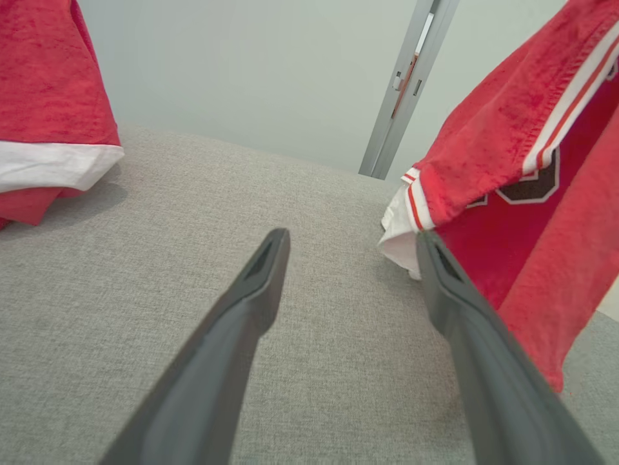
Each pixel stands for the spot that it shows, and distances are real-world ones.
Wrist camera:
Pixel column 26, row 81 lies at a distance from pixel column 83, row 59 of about 40 mm.
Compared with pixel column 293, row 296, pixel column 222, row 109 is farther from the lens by 478 mm.
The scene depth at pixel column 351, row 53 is 648 mm.
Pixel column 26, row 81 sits 219 mm from the camera.
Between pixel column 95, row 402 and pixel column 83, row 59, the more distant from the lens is pixel column 83, row 59.
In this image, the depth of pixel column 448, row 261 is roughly 87 mm.
